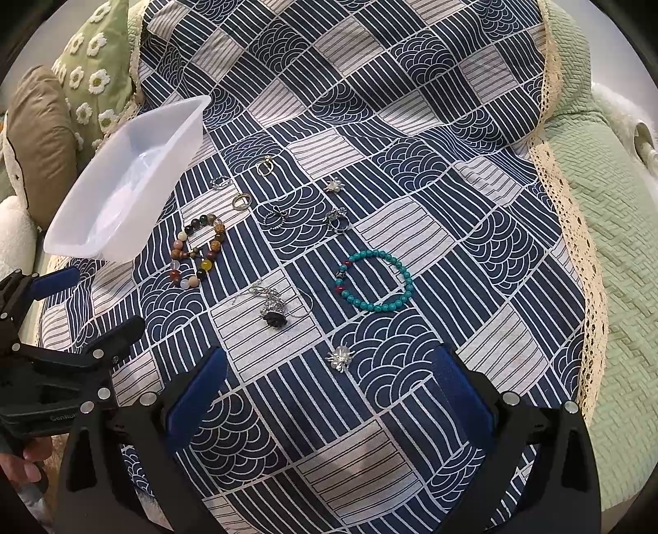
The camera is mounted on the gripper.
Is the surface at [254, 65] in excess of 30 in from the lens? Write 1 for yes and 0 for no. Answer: 0
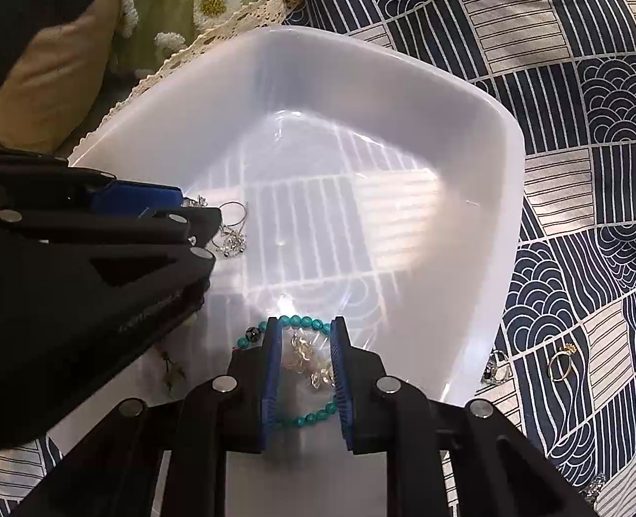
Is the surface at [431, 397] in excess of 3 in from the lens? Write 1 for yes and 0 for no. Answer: 1
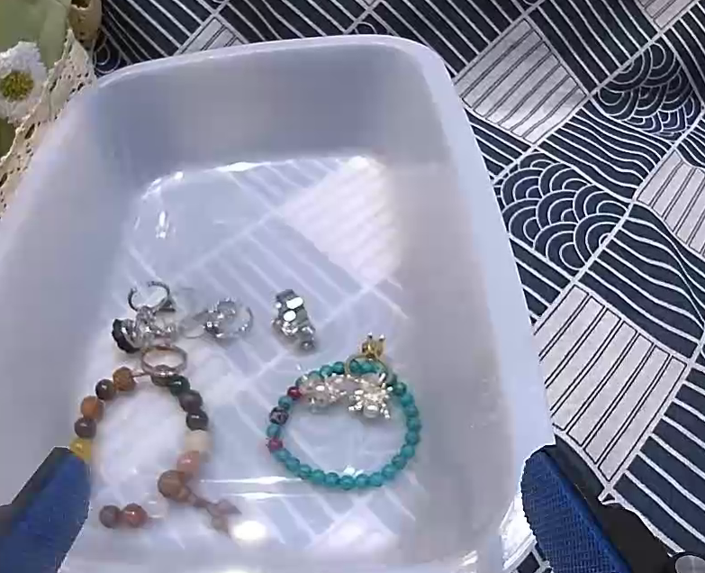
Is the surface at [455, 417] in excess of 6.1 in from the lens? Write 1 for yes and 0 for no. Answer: 1
